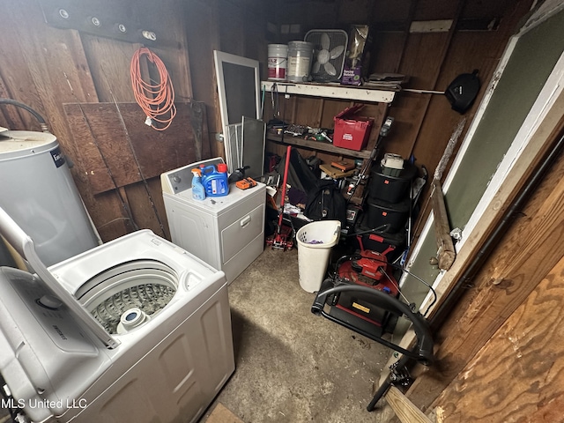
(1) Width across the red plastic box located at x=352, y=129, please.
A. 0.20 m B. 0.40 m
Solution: B.
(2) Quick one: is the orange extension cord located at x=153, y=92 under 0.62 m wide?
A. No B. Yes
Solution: B.
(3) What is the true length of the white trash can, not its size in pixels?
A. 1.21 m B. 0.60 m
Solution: B.
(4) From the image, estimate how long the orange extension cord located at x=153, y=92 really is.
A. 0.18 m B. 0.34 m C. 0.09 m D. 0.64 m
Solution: D.
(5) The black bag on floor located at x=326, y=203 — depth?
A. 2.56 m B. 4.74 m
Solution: A.
